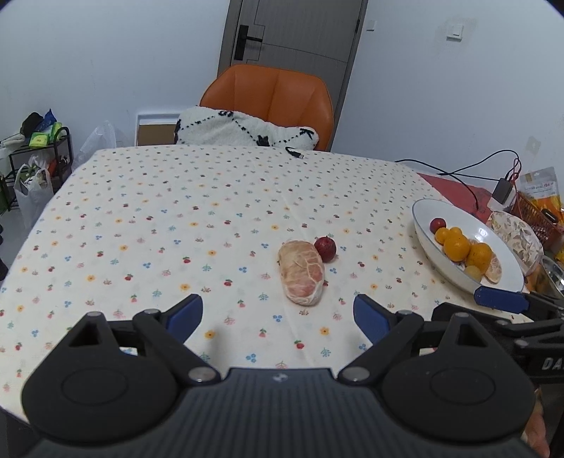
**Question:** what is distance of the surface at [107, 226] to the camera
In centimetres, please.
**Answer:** 23.9 cm

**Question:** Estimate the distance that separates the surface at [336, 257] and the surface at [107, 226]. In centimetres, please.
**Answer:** 24.9 cm

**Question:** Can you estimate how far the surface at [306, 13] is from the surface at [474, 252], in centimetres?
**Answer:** 168.3 cm

